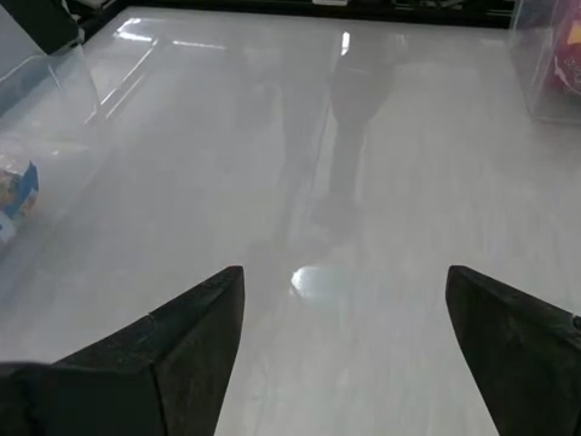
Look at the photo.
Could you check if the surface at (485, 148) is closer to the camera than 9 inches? Nope
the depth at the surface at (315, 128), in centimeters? Depth: 38.8 centimeters.
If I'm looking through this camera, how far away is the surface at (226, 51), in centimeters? 50.7 centimeters, roughly.
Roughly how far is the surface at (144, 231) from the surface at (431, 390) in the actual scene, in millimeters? It's about 229 millimeters.
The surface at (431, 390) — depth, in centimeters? Around 21.5 centimeters.
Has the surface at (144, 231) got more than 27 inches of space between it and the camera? Nope
